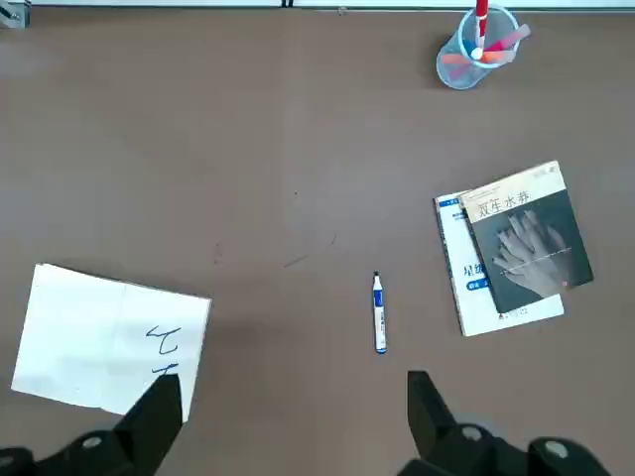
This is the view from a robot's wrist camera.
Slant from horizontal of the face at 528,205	3 degrees
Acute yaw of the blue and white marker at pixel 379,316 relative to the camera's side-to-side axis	88 degrees
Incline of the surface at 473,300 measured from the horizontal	2 degrees
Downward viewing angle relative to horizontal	88 degrees
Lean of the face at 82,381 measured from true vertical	89 degrees
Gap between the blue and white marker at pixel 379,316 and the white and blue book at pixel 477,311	11.3cm
